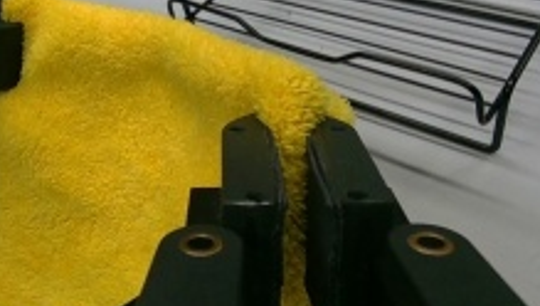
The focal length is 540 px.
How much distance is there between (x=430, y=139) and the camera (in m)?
0.282

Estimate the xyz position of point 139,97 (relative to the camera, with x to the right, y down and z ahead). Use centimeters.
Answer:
(-3.9, -1.7, 15.6)

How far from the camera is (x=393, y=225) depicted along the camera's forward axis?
7.6 cm

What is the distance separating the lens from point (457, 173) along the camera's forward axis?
0.866ft

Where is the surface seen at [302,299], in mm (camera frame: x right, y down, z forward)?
(5, 25, 94)

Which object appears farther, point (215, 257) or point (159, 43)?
point (159, 43)

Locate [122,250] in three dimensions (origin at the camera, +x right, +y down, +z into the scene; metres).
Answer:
(-0.045, 0.029, 0.160)

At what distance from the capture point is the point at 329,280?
7.9cm

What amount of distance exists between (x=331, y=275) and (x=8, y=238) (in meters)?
0.131

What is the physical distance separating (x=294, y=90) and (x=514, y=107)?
22.3 centimetres

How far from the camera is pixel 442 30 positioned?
13.37 inches

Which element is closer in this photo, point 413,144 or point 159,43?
point 159,43

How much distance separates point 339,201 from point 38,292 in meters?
0.128

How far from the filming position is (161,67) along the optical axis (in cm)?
14.5

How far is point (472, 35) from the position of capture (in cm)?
33.1

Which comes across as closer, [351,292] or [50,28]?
[351,292]

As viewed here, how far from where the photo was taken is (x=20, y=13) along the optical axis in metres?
0.162

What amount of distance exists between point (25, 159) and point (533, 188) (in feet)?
0.706

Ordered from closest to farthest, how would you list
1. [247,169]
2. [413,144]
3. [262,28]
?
[247,169] → [413,144] → [262,28]

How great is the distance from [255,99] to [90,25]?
7.3 cm

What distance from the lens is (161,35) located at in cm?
14.4

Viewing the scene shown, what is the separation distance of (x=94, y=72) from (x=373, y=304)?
113 mm

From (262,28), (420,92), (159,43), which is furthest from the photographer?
(262,28)
